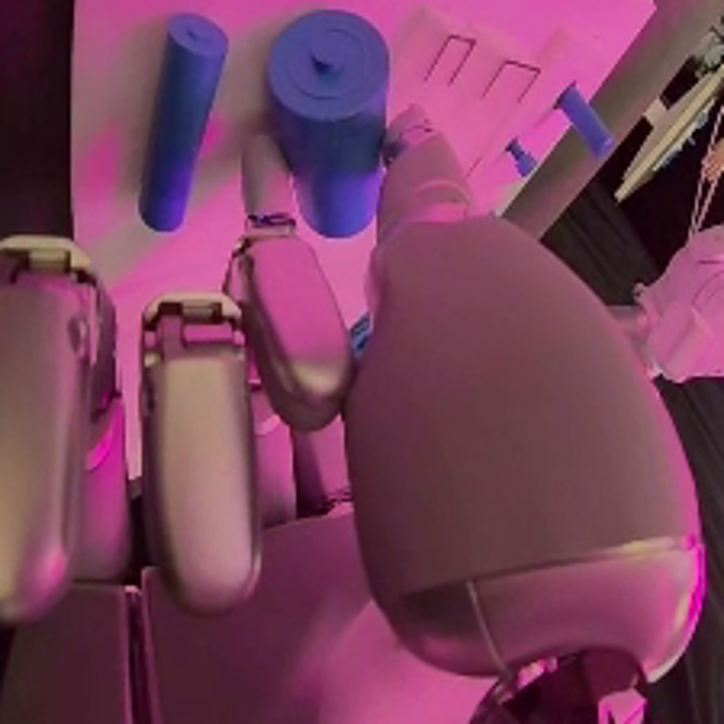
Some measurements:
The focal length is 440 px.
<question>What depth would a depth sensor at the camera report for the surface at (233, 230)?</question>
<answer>16.4 cm, roughly.</answer>
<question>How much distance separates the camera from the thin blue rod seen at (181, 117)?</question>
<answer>It's 8.9 cm away.</answer>
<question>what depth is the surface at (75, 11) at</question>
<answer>The surface at (75, 11) sits about 6.6 cm away.</answer>
